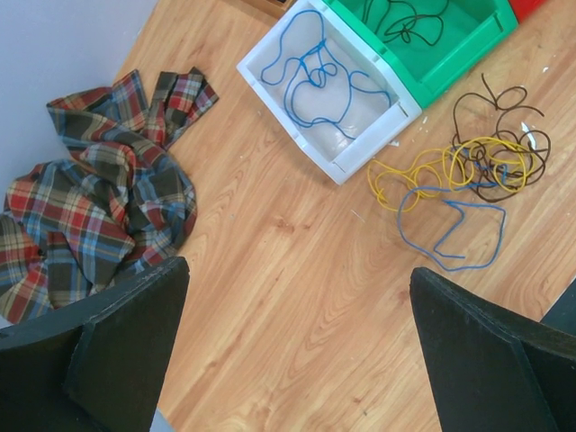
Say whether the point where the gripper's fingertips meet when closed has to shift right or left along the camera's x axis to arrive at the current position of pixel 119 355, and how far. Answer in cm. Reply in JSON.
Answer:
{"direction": "left", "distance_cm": 4.5}

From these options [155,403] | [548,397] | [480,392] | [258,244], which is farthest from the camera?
[258,244]

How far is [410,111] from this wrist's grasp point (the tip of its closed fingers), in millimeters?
315

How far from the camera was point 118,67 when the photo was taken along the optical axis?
2.176ft

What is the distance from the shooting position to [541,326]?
0.09 metres

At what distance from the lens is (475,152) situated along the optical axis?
0.41m

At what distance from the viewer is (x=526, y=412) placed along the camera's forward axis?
0.07 meters

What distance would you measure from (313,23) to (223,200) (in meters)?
0.25

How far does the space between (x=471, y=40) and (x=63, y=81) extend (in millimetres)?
582

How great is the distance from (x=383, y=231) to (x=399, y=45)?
0.720ft

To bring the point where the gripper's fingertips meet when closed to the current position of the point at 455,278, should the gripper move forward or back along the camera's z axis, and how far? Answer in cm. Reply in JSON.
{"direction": "forward", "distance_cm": 25.4}

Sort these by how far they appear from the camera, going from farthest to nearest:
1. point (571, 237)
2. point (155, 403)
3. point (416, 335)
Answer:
point (416, 335), point (571, 237), point (155, 403)

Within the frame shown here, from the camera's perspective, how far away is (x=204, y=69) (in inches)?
23.03

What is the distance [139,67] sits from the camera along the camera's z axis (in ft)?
2.12

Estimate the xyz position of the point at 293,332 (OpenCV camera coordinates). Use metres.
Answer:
(0.007, 0.143, 0.474)

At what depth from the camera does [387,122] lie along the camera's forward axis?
0.41 metres

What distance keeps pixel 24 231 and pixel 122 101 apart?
0.26m

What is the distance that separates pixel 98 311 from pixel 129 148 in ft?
1.75

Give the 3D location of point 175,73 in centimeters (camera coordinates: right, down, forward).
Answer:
(-17.1, -21.8, 60.0)

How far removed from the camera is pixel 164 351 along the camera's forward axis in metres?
0.13

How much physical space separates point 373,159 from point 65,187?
458 millimetres

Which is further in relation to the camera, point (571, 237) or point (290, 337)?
point (290, 337)

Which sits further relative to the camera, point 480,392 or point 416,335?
point 416,335

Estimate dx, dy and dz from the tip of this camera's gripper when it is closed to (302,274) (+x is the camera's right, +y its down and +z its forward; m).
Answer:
(0.015, 0.053, 0.329)

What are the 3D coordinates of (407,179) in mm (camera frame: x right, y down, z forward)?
(135, -41, 437)

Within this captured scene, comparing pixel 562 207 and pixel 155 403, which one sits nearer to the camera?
pixel 155 403

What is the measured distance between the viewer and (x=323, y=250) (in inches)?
18.52
